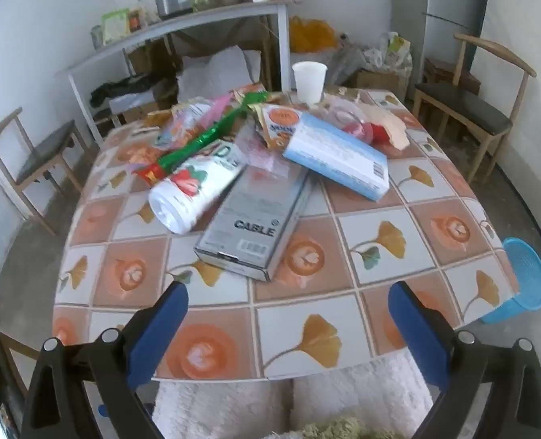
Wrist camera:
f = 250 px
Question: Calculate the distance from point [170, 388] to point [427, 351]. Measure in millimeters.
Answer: Roughly 263 mm in a straight line.

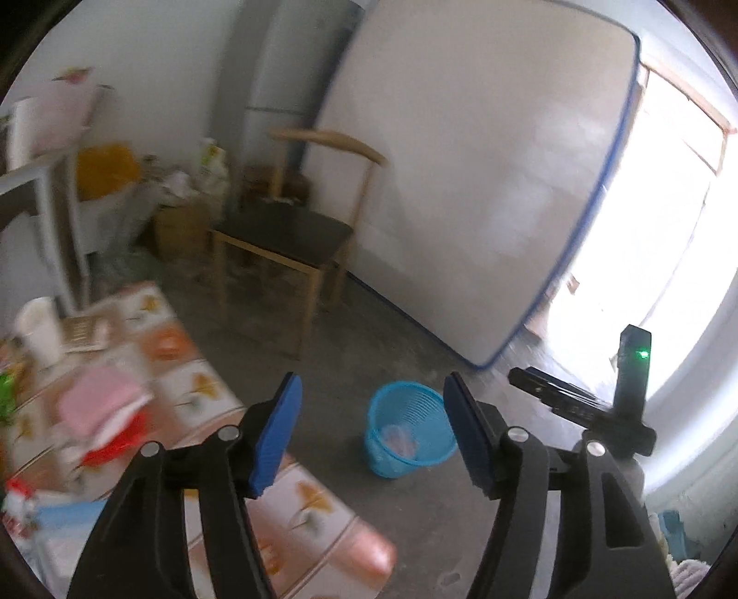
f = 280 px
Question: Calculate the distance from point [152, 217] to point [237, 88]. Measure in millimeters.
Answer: Roughly 885 mm in a straight line.

